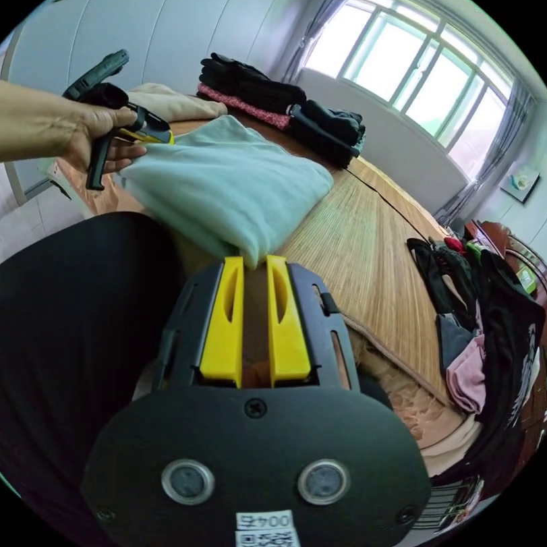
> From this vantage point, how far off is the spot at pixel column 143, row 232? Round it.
0.15 m
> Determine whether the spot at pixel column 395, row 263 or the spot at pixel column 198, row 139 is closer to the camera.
the spot at pixel column 198, row 139
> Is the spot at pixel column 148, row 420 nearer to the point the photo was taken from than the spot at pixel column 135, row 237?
yep
